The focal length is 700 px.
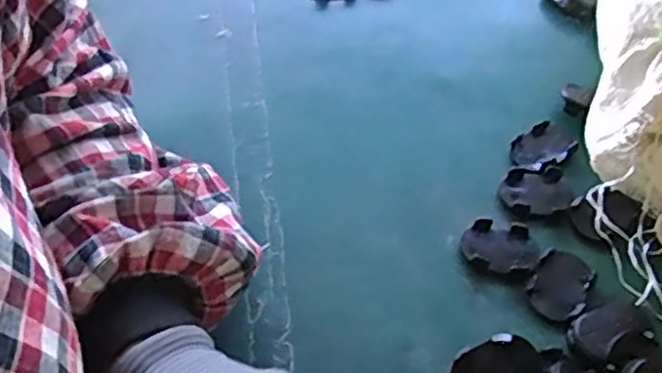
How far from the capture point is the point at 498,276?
1.259 ft

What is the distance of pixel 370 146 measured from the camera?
17.15 inches

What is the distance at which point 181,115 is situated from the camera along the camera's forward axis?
0.443 m

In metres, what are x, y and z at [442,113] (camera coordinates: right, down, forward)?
(0.072, -0.047, 0.457)

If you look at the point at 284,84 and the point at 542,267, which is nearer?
the point at 542,267

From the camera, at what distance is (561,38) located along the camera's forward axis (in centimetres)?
51.3

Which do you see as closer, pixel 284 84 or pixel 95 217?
pixel 95 217

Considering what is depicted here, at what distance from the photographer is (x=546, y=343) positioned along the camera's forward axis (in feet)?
1.182

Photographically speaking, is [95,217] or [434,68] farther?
[434,68]

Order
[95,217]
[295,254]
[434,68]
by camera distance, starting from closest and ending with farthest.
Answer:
[95,217]
[295,254]
[434,68]

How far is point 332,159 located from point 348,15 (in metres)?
0.146

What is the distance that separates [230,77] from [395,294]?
0.185 m

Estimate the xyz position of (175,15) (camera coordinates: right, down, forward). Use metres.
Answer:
(-0.111, -0.123, 0.504)

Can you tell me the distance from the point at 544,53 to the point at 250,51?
0.207 metres

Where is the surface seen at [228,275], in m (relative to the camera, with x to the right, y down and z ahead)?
(-0.046, 0.040, 0.315)

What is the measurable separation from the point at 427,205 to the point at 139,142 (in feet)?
0.544

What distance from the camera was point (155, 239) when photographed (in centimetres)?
28.2

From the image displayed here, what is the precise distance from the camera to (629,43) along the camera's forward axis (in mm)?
390

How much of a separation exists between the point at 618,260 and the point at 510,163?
85 millimetres

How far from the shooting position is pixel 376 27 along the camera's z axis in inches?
20.22

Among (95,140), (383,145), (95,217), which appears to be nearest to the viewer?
(95,217)

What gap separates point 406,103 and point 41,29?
0.229m

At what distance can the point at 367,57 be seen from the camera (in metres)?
0.489
